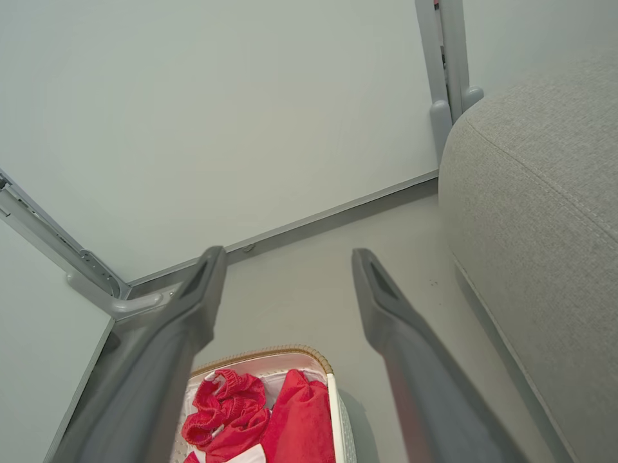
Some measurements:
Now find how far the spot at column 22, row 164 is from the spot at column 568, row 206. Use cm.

99.1 cm

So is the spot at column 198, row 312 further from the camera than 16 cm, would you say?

No

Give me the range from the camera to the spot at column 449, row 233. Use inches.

20.4 in

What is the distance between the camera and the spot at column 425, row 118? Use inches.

27.8 in

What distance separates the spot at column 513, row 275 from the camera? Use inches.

13.1 in

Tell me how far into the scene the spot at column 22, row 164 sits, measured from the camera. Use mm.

680 mm

